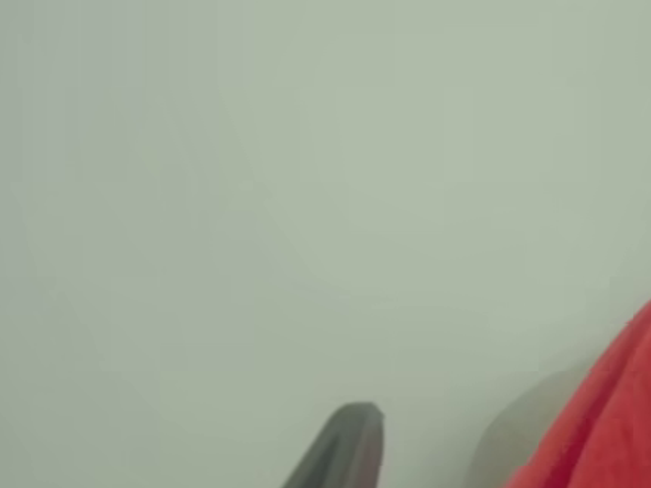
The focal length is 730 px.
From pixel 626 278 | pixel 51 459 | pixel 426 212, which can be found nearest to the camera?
pixel 51 459

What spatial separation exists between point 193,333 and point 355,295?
0.15 m

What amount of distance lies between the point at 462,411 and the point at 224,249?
13.04 inches

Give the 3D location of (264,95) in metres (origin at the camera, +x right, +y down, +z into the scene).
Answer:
(-0.043, -0.115, 0.633)

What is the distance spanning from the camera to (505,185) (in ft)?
2.51

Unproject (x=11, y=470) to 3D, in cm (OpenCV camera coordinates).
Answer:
(-22.7, 16.9, 59.2)

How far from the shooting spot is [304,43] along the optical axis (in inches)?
25.21

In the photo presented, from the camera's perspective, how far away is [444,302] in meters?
0.76

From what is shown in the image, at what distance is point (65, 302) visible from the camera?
59.2cm

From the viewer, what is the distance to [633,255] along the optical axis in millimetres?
887

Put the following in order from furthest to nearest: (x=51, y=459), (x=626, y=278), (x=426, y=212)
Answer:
1. (x=626, y=278)
2. (x=426, y=212)
3. (x=51, y=459)

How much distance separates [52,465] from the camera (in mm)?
606

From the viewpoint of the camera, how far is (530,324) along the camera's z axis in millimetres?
825

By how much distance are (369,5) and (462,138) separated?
14.9 centimetres

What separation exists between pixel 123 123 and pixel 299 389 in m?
0.27

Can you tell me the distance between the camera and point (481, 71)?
721 mm

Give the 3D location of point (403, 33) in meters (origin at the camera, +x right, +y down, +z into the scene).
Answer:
(0.071, -0.184, 0.676)

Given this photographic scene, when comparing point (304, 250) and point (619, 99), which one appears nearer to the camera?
point (304, 250)

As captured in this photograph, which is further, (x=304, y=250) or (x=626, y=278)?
(x=626, y=278)

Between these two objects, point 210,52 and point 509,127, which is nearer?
point 210,52

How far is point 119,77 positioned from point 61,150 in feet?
0.21

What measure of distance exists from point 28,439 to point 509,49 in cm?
53.8

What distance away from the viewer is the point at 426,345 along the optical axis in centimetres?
75.9
